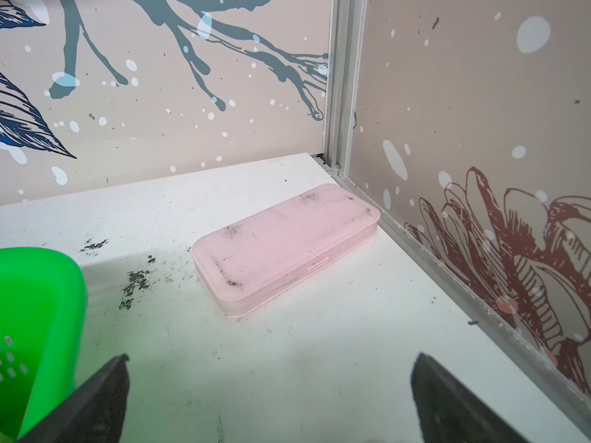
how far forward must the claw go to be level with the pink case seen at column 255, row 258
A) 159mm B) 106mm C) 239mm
A) 159mm
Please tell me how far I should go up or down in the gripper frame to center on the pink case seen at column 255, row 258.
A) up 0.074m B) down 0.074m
B) down 0.074m
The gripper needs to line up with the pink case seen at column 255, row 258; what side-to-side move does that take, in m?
Left 0.013m
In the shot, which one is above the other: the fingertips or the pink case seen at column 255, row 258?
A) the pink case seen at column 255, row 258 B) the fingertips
A) the pink case seen at column 255, row 258
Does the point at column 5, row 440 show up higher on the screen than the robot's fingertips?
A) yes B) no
B) no
